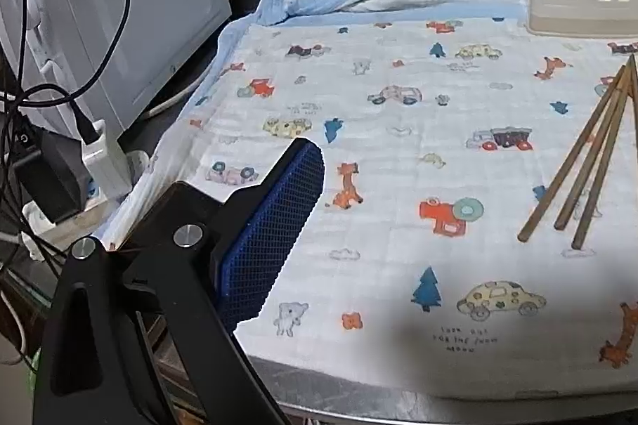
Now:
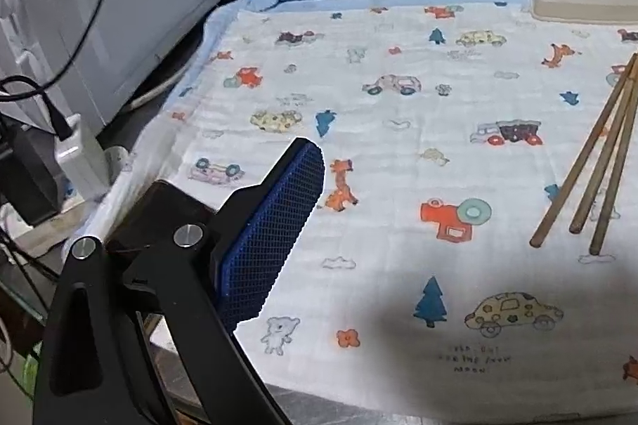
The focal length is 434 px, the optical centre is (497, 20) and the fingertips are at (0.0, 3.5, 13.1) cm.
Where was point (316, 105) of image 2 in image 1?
[324, 113]
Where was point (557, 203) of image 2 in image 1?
[544, 203]
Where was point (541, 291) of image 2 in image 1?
[527, 281]
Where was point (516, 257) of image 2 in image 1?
[504, 250]
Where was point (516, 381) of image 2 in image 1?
[501, 360]
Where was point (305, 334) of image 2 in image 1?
[313, 318]
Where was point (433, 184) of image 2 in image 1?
[432, 184]
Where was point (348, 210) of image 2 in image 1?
[354, 208]
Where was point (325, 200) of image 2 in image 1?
[332, 199]
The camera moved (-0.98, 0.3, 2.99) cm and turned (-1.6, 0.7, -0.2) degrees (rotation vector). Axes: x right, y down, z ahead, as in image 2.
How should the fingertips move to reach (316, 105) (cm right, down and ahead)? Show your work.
Same point in image 1: (324, 113)
Lens distortion: too large to triangulate
Estimated depth ≈ 34.6 cm
Right of the camera ≈ -15.6 cm
Down from the camera ≈ 7.3 cm
From the fingertips = (right, down, depth) − fingertips = (-15.6, 7.3, 34.6) − (0.0, 3.5, 13.1) = (-15.6, 3.8, 21.5) cm
Is that point where the fingertips would close? no
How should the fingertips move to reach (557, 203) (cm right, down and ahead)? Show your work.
Same point in image 1: (544, 203)
Lens distortion: too large to triangulate
Estimated depth ≈ 26.5 cm
Right of the camera ≈ 4.0 cm
Down from the camera ≈ 12.0 cm
From the fingertips = (right, down, depth) − fingertips = (4.0, 12.0, 26.5) − (0.0, 3.5, 13.1) = (4.0, 8.5, 13.4) cm
Is that point where the fingertips would close? no
